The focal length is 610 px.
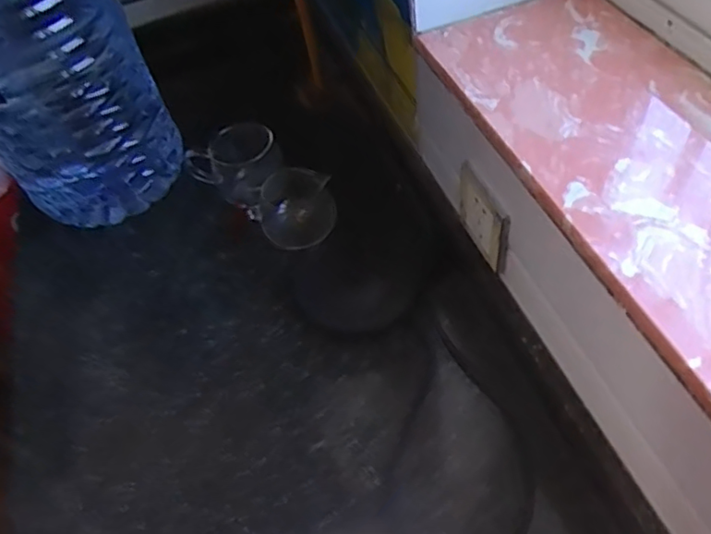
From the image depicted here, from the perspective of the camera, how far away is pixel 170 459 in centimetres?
60.9

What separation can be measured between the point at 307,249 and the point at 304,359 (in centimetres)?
15.7

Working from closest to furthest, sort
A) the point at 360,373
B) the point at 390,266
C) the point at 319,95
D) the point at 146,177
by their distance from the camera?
1. the point at 360,373
2. the point at 390,266
3. the point at 146,177
4. the point at 319,95

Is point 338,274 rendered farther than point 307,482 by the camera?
Yes

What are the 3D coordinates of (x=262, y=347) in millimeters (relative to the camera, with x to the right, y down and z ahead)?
(-102, 88, 670)

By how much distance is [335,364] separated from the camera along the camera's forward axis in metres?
0.664

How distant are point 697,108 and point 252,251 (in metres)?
0.496

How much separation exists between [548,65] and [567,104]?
5.9cm

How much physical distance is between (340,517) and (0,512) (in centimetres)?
68.8

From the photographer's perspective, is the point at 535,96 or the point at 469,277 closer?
the point at 535,96

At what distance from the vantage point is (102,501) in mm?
596

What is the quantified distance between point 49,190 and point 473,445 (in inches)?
23.16

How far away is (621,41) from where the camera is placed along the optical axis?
0.581m

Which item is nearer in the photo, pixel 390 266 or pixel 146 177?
pixel 390 266

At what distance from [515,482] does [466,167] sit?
30.1 cm

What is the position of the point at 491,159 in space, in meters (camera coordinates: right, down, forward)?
(0.123, -0.097, 0.552)

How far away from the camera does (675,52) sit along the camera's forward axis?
0.559 metres

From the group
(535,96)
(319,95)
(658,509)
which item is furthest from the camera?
(319,95)

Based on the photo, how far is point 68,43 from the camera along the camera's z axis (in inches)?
25.53

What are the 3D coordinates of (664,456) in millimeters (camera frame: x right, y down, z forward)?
(234, 144, 464)

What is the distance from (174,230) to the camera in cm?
81.2

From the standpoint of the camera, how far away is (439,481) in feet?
1.879

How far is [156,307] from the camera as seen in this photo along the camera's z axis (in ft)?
2.383
